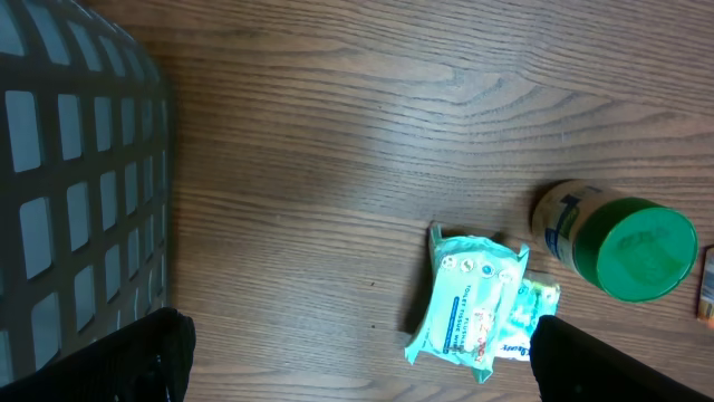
> how far do my fingers have to go to hit the grey basket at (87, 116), each way
left: 10.6 cm, up: 4.0 cm and forward: 7.1 cm
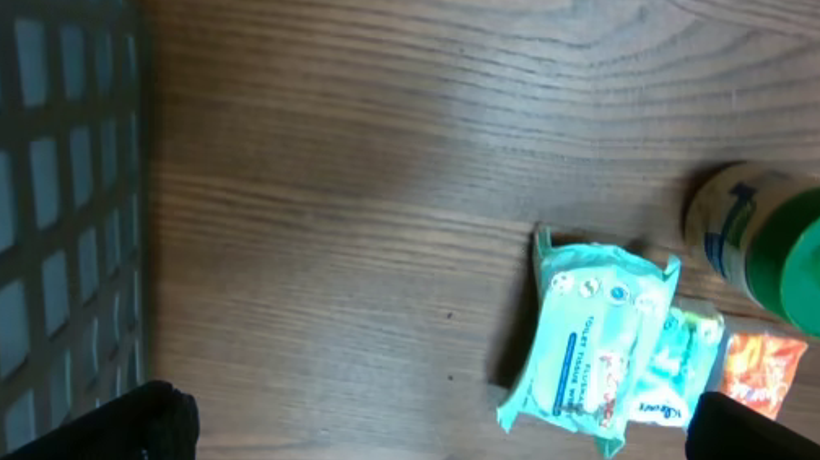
> how far do my fingers have to go to hit the grey basket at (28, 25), each way
left: 11.3 cm, up: 5.9 cm and forward: 8.5 cm
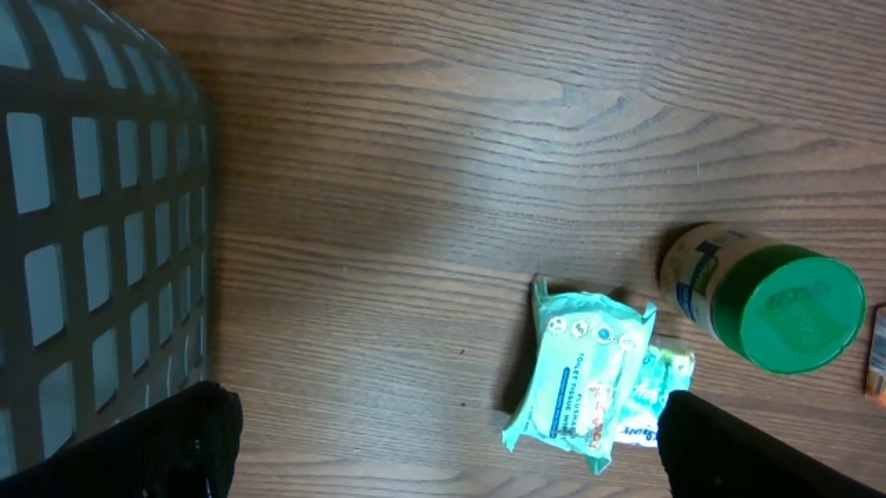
> how far do my fingers have to go to hit the grey basket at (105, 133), each way
left: 10.5 cm, up: 4.4 cm and forward: 7.0 cm
